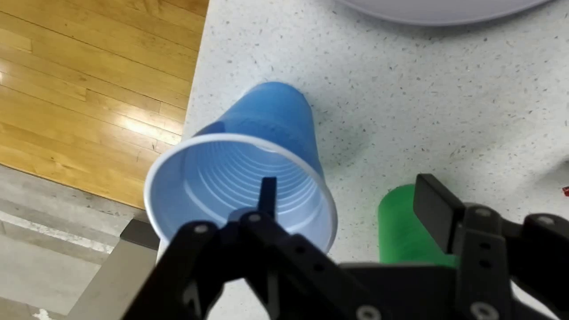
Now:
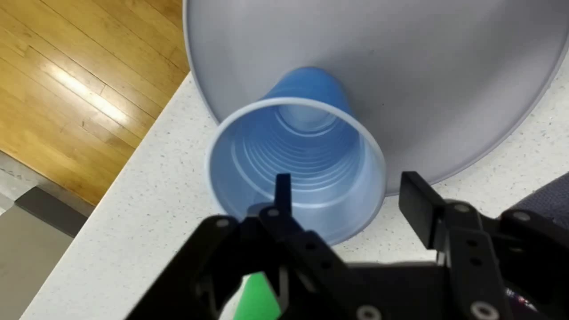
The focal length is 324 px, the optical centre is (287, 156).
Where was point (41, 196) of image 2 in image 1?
[140, 227]
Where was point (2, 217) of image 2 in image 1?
[112, 254]
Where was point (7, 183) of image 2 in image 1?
[110, 222]
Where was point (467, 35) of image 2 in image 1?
out of view
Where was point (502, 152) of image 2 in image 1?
out of view
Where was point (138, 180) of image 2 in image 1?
[211, 109]
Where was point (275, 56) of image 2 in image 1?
out of view
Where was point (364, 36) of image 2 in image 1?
out of view
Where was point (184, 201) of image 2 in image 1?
hidden
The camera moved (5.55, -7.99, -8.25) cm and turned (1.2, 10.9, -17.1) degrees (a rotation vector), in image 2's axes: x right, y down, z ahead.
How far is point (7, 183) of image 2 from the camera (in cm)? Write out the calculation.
Same point in image 1: (110, 222)
Lens distortion: small
Without the rotation = (110, 222) rotated by (-1.2, -10.9, 17.1) degrees = (4, 166)
Shift in y = 166 - 183 = -17 px
Pixels from centre = 166 - 156 = 10 px
Depth = (focal length * move down - pixels from centre * move ahead) / shift = (324 * (-7.99) - 10 * (-8.25)) / (-17) = (-2588.76 - (-82.5)) / (-17) = -2506.26 / (-17) = 147.4 cm
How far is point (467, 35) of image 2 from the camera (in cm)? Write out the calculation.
Same point in image 1: out of view, so can't triangulate
Depth: about 23.2 cm
